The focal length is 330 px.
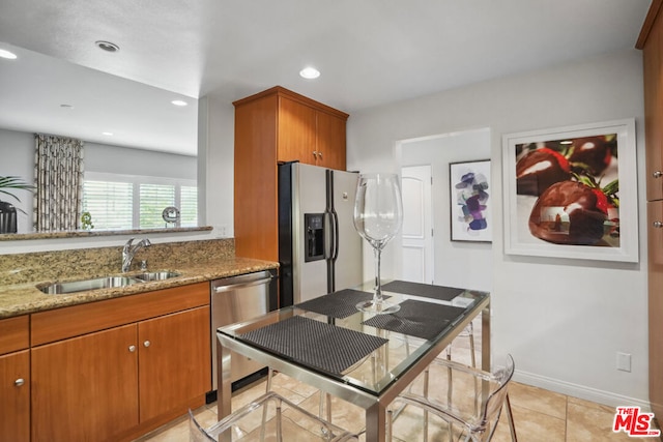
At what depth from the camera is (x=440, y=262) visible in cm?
432

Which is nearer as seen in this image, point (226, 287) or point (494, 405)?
point (494, 405)

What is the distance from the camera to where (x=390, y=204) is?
4.35 ft

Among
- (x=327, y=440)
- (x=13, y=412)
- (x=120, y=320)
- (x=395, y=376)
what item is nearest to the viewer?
(x=395, y=376)

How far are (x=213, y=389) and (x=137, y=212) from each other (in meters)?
4.55

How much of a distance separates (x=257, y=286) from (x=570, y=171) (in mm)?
2391

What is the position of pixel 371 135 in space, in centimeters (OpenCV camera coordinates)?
(40, -86, 325)

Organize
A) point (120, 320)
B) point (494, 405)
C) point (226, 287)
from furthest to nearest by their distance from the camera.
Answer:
point (226, 287) > point (120, 320) > point (494, 405)

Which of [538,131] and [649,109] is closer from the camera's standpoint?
[649,109]

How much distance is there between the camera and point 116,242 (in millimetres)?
2395

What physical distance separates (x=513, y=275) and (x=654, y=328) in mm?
801

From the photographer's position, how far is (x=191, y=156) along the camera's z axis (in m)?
6.51

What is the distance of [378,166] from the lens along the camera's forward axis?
10.5 feet

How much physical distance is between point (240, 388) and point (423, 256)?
2928 millimetres

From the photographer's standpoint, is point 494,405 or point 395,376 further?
point 494,405

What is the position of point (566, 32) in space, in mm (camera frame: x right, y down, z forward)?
(1377, -1107, 1917)

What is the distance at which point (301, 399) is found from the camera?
7.56ft

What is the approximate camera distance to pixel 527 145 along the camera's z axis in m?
2.41

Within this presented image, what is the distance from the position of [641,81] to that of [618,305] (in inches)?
56.6

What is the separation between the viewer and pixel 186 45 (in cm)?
201

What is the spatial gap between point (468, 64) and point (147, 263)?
2.79 meters

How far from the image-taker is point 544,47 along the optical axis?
208 cm

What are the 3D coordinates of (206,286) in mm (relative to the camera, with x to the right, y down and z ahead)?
(-835, 436, 2184)
